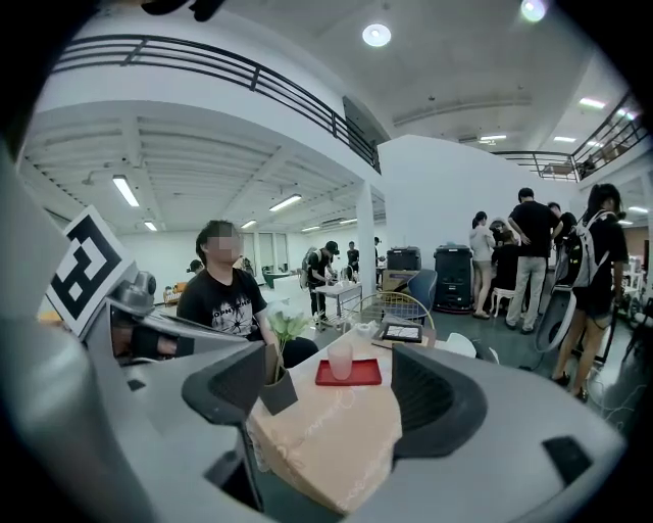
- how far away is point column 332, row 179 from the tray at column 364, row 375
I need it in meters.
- 3.24 meters
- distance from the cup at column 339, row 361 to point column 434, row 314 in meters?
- 2.38 meters
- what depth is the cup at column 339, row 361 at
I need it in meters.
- 0.41 meters
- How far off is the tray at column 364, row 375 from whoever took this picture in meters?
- 0.41 meters
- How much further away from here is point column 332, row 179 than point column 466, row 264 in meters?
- 1.05 meters
